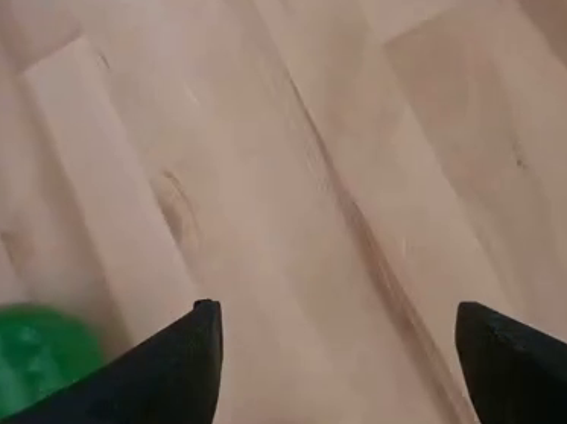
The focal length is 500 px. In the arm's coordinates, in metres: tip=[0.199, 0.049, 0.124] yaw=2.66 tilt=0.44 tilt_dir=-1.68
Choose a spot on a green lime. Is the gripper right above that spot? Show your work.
Green lime: pixel (19, 348)
Going straight down, the gripper lands at: (369, 287)
Gap right in the image ≈ -0.148 m
Gap up in the image ≈ -0.025 m
Image right, in the arm's axes = (cos(yaw), sin(yaw)) = (cos(2.66), sin(2.66)) = (-0.886, 0.463)
Image up, in the arm's axes = (-sin(yaw), cos(yaw)) = (-0.463, -0.886)
Move = gap right · image right + gap up · image up = -0.148 · (-0.886, 0.463) + (-0.025) · (-0.463, -0.886) = (0.143, -0.046) m
Goal = tip + move = (0.199, 0.049) + (0.143, -0.046) = (0.342, 0.003) m
Length of the move = √(0.143² + (-0.046)²) = 0.150 m
Lined up (within 0.02 m)? 0.150 ≥ 0.02, so no
